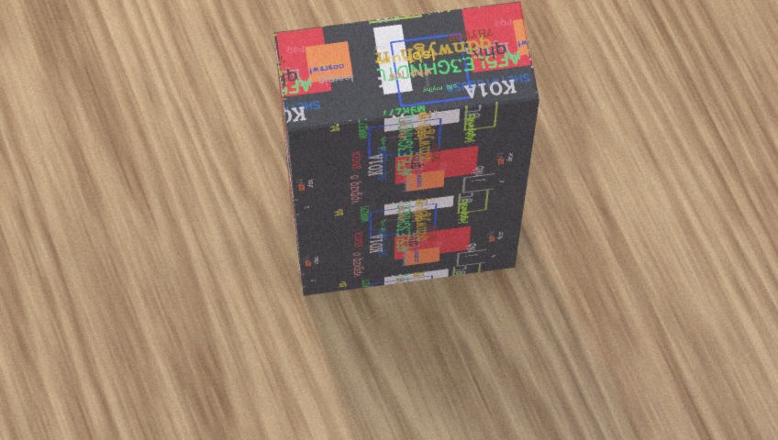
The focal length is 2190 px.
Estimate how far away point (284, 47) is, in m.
0.810
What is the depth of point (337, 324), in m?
0.944
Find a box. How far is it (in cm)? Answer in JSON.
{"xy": [407, 145], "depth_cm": 82.2}
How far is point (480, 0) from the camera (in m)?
1.007
